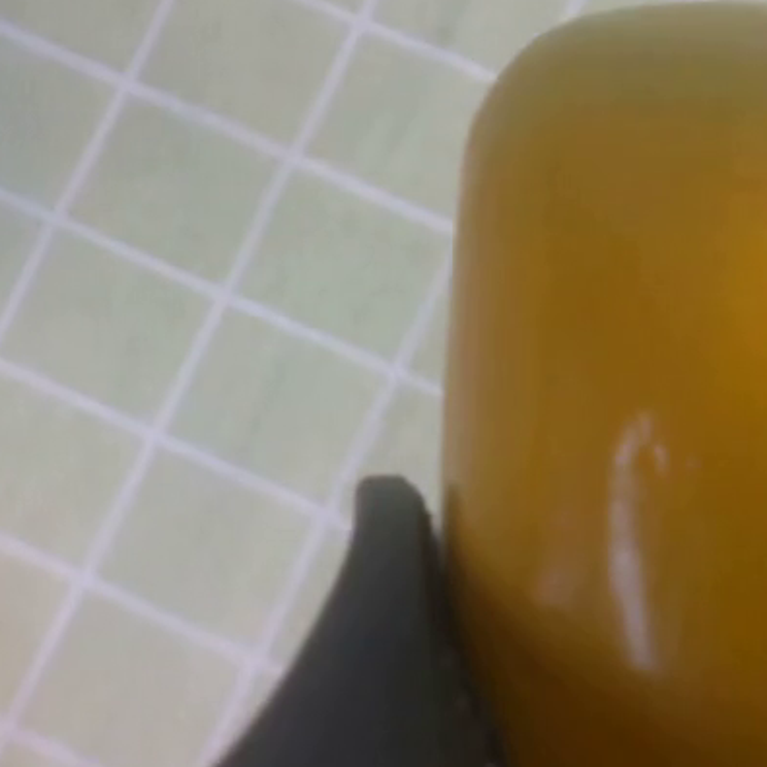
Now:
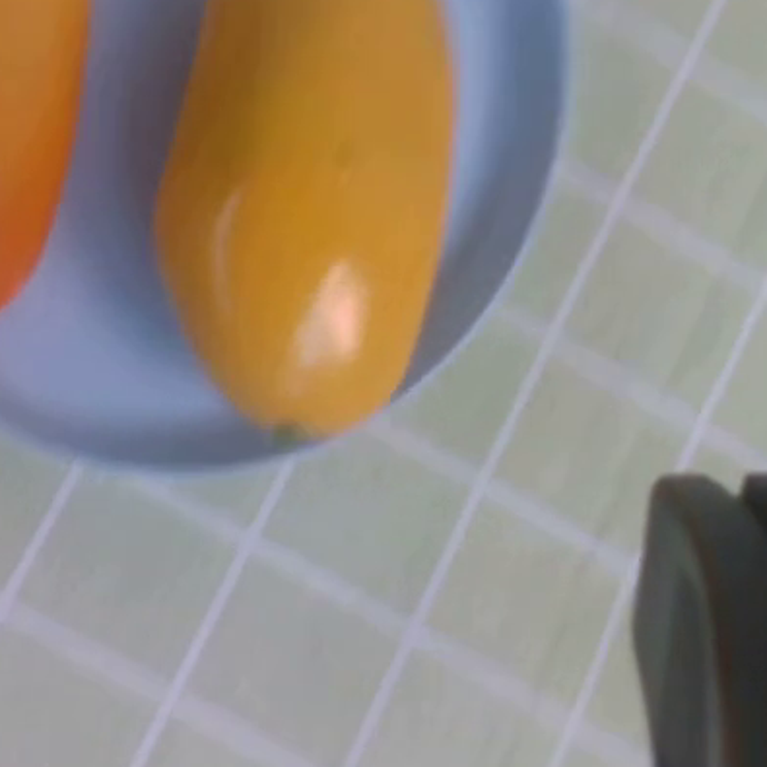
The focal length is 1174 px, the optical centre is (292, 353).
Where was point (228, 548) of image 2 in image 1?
out of view
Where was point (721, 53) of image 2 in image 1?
out of view
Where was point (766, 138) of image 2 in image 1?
out of view
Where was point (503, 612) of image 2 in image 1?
out of view
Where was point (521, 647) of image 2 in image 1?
out of view
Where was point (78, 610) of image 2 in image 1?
out of view
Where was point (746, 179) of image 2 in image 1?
out of view
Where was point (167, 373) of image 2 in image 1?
out of view
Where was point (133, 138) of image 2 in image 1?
out of view
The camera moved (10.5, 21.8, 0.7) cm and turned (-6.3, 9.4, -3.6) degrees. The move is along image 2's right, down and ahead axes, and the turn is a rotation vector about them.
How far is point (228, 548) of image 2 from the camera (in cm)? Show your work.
Same point in image 1: out of view, so can't triangulate
Depth by eye ≈ 30.6 cm
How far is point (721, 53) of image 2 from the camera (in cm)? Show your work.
Same point in image 1: out of view, so can't triangulate
Depth by eye ≈ 32.8 cm
